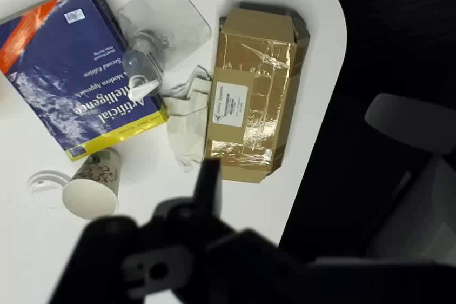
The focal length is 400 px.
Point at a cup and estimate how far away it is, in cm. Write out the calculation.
Position in the image: (91, 189)
Opposite edges: (69, 181), (118, 186)
Apparent span = √((118 − 69)² + (186 − 181)²) = 49 px
Real span ≈ 7.9 cm
Distance from the camera = focal length × real span / apparent span = 400 × 7.9 / 49 = 64.5 cm
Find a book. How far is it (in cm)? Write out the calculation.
Position in the image: (55, 47)
Opposite edges: (33, 6), (111, 145)
Apparent span = √((111 − 33)² + (145 − 6)²) = 159 px
Real span ≈ 24.4 cm
Distance from the camera = focal length × real span / apparent span = 400 × 24.4 / 159 = 61.4 cm
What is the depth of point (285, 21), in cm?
62.8
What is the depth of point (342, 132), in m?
1.431
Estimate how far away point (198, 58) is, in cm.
67.7
